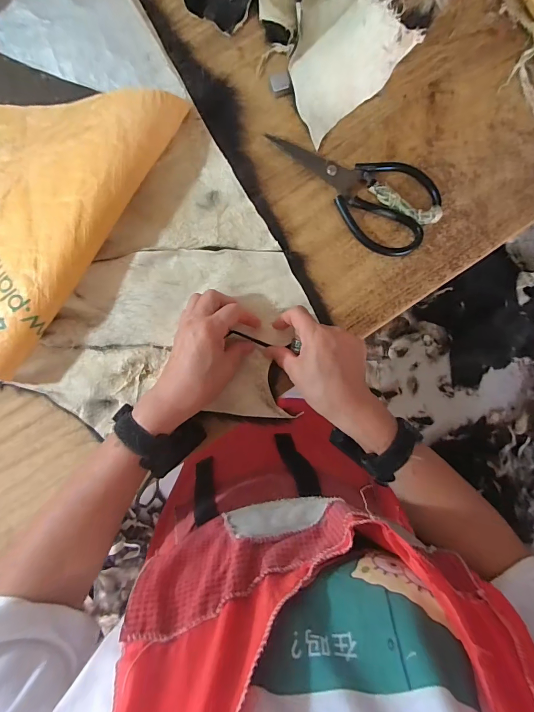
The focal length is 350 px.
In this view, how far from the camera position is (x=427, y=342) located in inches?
54.55

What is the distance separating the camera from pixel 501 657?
210 mm

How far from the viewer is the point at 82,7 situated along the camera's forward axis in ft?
1.364

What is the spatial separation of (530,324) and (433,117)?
1.249m

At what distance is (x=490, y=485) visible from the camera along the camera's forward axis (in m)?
1.320

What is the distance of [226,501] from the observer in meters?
0.465

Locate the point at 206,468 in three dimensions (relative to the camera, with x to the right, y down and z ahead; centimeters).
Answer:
(-10.6, 19.8, 62.4)

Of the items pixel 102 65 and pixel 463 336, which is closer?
pixel 102 65

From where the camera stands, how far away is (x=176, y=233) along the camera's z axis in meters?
0.425

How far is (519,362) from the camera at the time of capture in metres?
1.388

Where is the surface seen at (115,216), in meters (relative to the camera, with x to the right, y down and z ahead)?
(-0.168, -0.156, 0.395)

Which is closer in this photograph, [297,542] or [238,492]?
[297,542]

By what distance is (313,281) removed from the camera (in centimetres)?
42.7

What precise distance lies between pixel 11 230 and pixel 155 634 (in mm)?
419

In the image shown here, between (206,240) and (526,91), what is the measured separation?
432mm

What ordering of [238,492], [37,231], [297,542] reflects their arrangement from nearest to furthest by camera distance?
[297,542] → [37,231] → [238,492]

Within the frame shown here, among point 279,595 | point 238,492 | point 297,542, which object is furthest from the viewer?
point 238,492

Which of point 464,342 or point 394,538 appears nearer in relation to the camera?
point 394,538

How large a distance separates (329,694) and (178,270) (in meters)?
0.392

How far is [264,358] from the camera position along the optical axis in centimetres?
42.2

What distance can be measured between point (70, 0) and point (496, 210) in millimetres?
562

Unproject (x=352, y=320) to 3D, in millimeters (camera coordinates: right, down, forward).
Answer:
(104, -43, 428)

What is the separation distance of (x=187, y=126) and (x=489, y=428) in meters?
1.480
